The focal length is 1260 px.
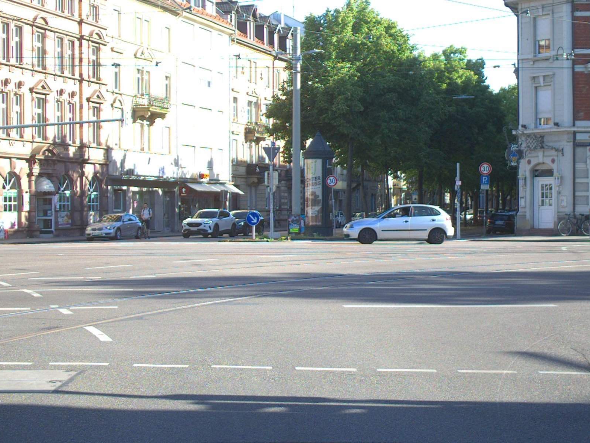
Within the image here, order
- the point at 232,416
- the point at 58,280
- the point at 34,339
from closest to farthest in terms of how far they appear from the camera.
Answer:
the point at 232,416, the point at 34,339, the point at 58,280

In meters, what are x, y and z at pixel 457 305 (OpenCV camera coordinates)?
(2.22, 1.15, 17.29)

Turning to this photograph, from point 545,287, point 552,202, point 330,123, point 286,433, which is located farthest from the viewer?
point 330,123

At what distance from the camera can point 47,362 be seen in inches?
434

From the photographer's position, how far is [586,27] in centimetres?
5735

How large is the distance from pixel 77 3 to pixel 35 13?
16.3 ft

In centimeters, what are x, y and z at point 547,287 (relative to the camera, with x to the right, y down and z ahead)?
(413, 107, 2069)

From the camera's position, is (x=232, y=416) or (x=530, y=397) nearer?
(x=232, y=416)

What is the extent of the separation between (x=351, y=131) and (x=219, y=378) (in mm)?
60746

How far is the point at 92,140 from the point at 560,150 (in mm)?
28470

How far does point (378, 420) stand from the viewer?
28.2 ft

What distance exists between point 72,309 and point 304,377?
6426 mm

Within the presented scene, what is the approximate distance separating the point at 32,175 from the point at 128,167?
1162cm

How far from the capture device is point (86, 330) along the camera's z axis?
44.9ft

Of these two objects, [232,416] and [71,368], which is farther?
[71,368]

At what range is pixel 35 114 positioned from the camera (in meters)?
67.2

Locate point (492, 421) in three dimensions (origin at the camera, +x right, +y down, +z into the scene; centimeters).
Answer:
(135, 136, 866)

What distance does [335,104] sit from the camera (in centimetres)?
6721

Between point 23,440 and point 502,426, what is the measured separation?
3139 mm

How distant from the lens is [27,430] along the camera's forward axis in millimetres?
7937

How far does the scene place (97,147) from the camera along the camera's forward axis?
242 feet

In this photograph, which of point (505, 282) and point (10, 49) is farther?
point (10, 49)

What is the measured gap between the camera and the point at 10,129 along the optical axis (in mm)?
64230
